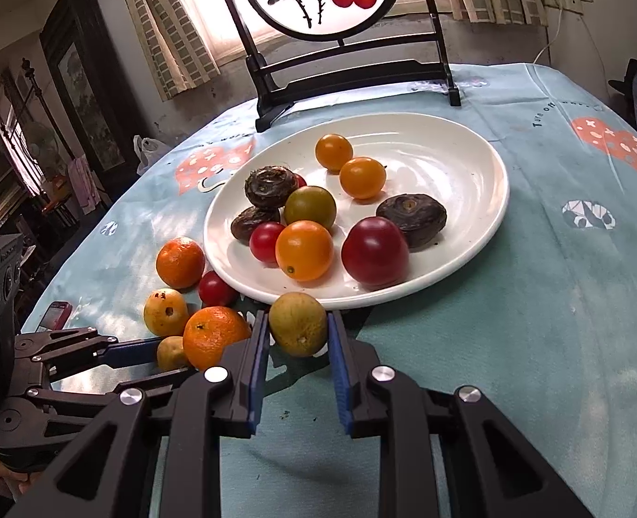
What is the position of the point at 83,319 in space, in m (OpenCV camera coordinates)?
(-0.278, 0.076, 0.253)

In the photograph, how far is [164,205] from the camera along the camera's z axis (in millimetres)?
372

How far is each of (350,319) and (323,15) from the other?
0.489 meters

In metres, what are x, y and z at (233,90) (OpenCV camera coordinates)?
(-0.382, -0.777, 1.120)

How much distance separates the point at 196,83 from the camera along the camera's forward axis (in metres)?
1.013

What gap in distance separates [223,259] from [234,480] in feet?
0.499

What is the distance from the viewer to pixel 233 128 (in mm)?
555

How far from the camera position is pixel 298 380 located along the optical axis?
0.153 metres

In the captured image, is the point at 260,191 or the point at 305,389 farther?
the point at 260,191

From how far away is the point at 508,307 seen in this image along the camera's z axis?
0.138m

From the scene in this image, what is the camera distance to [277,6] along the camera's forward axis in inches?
14.64

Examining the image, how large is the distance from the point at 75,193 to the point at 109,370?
2.144 m

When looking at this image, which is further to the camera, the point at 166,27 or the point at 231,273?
the point at 166,27

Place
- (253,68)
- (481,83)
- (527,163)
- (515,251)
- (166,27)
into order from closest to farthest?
(515,251) → (527,163) → (481,83) → (253,68) → (166,27)

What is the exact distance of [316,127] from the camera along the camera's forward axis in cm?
31.7

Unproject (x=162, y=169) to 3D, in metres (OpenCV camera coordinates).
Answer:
(-0.295, -0.169, 0.469)

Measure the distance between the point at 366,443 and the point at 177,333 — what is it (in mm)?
156

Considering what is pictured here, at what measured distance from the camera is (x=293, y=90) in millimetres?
481

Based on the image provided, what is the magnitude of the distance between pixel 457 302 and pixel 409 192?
113 millimetres

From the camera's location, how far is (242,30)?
0.399 m

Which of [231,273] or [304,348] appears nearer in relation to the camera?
[304,348]

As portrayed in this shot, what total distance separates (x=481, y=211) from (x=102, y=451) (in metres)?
0.231

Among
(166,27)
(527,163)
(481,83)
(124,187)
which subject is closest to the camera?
(527,163)
